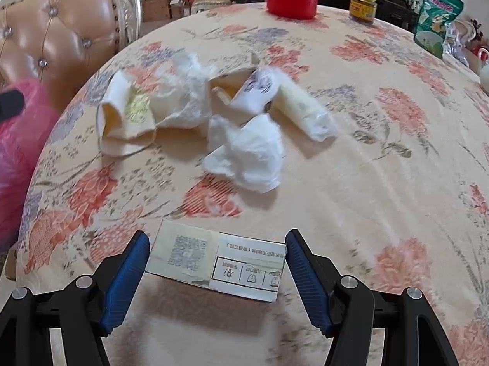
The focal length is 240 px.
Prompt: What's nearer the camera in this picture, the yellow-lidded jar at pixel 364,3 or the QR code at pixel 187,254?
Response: QR code

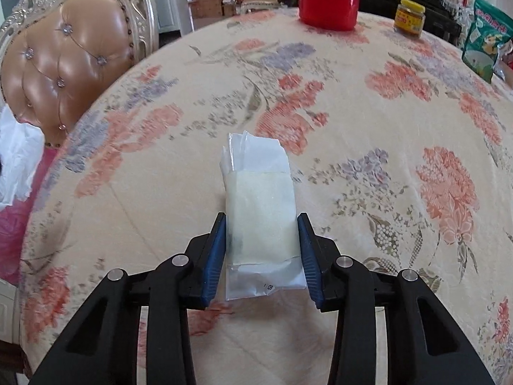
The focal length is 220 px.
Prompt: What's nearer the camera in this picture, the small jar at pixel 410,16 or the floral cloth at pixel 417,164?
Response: floral cloth

